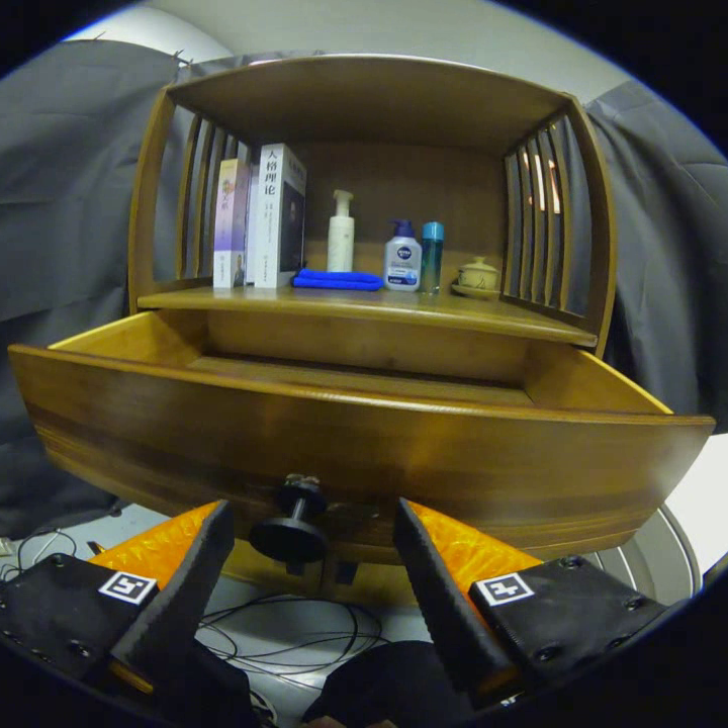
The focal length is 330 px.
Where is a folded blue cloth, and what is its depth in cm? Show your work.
Pixel: (336, 279)
Opposite edges: (293, 278), (382, 282)
Apparent size = √((382 - 293)² + (282 - 278)²) = 89 px
Physical size ≈ 13.5 cm
Distance from the camera = focal length × physical size / apparent size = 330 × 13.5 / 89 = 50.1 cm
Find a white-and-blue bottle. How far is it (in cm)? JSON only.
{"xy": [402, 259], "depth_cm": 50.0}
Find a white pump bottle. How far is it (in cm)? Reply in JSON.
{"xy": [341, 236], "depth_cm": 50.8}
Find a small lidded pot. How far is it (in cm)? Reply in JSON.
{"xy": [476, 277], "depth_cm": 49.5}
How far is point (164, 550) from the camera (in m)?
0.090
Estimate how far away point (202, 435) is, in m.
0.153
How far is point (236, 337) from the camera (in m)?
0.477
